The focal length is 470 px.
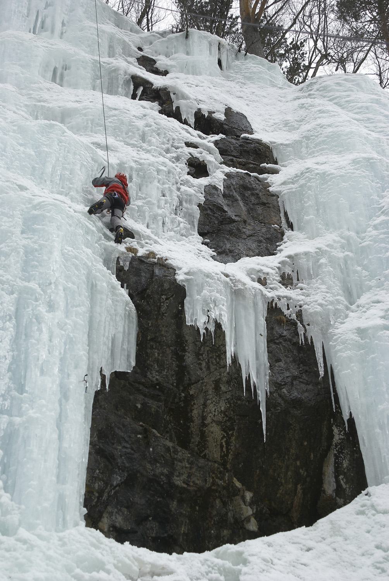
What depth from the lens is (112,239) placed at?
18.8ft

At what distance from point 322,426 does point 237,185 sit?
4141mm

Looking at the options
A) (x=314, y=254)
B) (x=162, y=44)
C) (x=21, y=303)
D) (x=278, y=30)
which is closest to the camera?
(x=21, y=303)

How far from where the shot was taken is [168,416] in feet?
16.9

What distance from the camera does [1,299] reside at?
417 cm

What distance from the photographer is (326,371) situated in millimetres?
5719

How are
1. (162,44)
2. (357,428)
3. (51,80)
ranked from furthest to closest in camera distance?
1. (162,44)
2. (51,80)
3. (357,428)

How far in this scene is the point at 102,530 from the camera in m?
4.30

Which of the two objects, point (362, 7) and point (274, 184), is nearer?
point (274, 184)

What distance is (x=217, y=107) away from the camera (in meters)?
9.00

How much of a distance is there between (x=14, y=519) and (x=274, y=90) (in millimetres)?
9757

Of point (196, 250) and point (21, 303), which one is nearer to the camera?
point (21, 303)

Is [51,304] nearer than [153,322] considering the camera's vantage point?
Yes

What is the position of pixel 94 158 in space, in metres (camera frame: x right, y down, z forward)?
(-1.37, -1.80, 6.38)

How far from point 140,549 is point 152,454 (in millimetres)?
914

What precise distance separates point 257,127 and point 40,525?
7810 millimetres

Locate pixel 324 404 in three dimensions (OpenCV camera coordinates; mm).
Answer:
(1552, 1354, 5566)

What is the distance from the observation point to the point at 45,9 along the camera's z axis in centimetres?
855

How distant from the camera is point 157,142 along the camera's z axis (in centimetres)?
758

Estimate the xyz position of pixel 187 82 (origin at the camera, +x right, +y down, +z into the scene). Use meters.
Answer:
(-0.14, -4.16, 9.33)

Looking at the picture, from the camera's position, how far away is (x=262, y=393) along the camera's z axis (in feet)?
17.7

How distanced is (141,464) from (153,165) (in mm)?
4315

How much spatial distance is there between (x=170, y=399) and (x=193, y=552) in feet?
4.95
